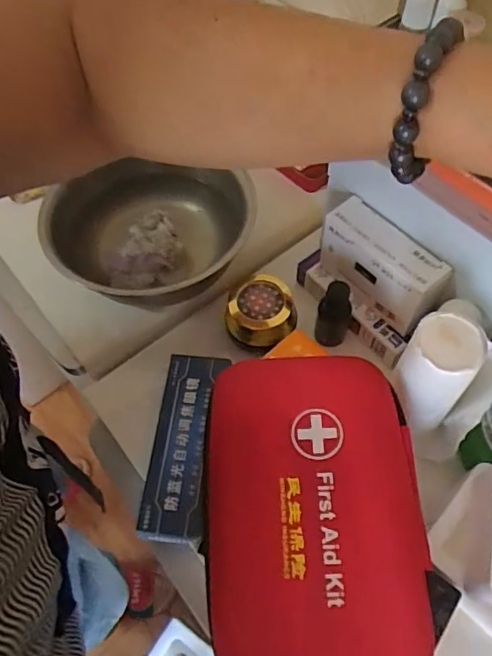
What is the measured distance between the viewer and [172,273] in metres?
0.517

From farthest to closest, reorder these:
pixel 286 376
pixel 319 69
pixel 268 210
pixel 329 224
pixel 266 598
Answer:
pixel 268 210 → pixel 329 224 → pixel 286 376 → pixel 266 598 → pixel 319 69

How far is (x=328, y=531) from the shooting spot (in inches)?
12.38

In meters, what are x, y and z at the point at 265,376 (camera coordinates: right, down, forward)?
(0.014, 0.034, 0.363)

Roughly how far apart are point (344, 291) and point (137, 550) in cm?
109.8

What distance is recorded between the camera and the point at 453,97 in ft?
0.616

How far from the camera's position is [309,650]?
0.286 meters

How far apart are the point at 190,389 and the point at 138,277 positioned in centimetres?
13.6

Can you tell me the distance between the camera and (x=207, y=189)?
575mm

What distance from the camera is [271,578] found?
1.010 ft

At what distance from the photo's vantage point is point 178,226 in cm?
54.6

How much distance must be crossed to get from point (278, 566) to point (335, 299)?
229mm

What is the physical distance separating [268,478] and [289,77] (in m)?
0.234

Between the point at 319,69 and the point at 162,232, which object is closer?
the point at 319,69

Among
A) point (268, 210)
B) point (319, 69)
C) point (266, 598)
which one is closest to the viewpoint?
point (319, 69)

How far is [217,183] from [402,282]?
250 mm

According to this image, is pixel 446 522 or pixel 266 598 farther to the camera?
pixel 446 522

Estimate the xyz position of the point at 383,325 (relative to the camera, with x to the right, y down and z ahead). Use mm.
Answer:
(127, -3, 473)

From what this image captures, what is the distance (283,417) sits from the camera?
0.350m

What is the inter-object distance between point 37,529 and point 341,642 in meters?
0.194

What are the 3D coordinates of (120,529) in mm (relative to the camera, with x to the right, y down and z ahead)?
(-324, 518, 1325)

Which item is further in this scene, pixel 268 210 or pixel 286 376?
pixel 268 210

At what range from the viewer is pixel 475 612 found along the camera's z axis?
0.360 metres
